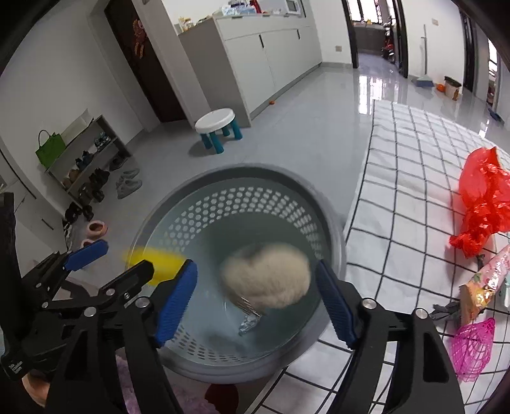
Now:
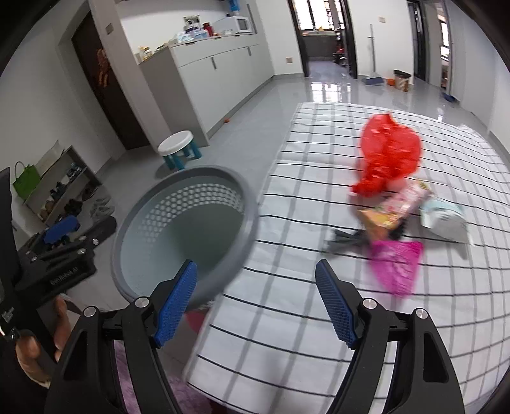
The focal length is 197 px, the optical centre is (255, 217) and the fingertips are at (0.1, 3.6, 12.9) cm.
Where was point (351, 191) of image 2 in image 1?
[448, 243]
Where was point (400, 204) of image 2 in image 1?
[495, 277]
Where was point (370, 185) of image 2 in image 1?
[475, 247]
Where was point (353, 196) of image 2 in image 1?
[449, 249]
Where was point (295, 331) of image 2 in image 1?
out of view
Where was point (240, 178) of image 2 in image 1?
[318, 196]
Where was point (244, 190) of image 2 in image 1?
[328, 219]
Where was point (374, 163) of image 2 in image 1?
[480, 217]
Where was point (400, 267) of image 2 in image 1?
[471, 345]
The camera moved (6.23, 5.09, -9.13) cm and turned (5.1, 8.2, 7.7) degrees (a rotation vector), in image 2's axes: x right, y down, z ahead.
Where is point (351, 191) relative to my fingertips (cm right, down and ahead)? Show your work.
In image 1: (448, 243)
Lens distortion: too large to triangulate
Depth by eye ≈ 25.1 cm
Right of the camera ≈ 13.5 cm
Down from the camera ≈ -3.6 cm
Offset = (right, down, depth) − fingertips = (13.5, -3.6, 25.1) − (0.1, 3.6, 12.9) = (13.4, -7.2, 12.2) cm
Would the fingertips close on that exact spot? no
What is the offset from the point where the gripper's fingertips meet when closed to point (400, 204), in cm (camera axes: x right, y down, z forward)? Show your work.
In image 1: (495, 277)
Lens distortion: too large to triangulate
Depth by eye ≈ 18.8 cm
Right of the camera ≈ 17.4 cm
Down from the camera ≈ -1.5 cm
Offset = (right, down, depth) − fingertips = (17.4, -1.5, 18.8) − (0.1, 3.6, 12.9) = (17.3, -5.1, 5.9) cm
Would the fingertips close on that exact spot? no
